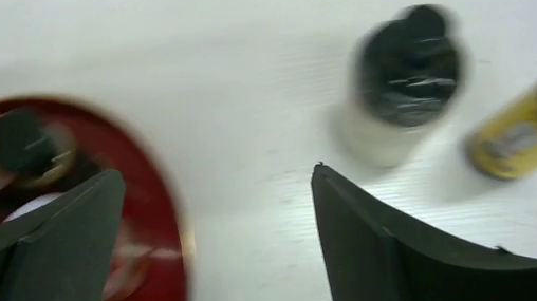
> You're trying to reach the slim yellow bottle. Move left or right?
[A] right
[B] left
A
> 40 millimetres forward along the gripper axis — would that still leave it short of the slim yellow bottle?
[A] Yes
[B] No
A
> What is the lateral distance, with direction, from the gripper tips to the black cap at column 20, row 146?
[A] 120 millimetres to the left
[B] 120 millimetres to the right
A
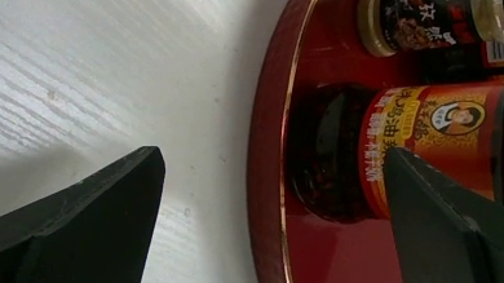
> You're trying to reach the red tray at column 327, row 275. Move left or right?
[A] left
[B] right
B
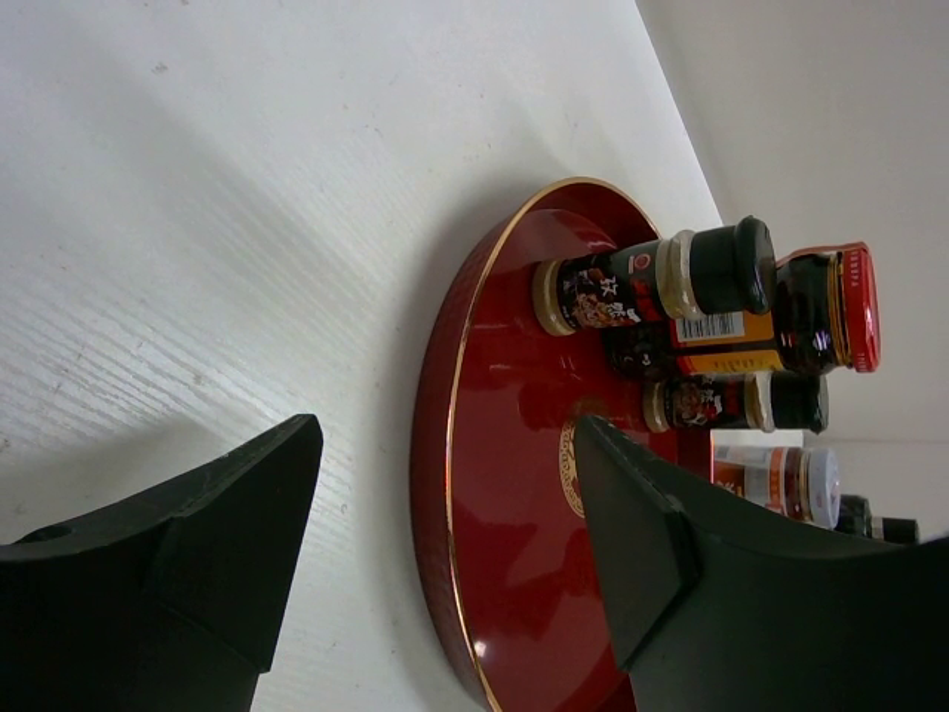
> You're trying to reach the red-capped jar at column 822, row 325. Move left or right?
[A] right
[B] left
A
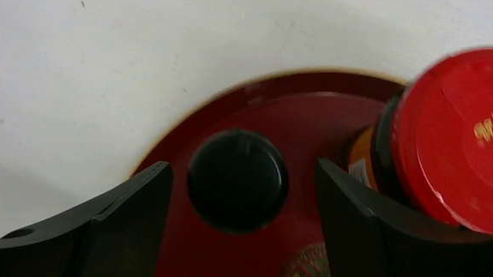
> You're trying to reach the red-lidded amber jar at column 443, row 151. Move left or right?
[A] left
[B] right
B
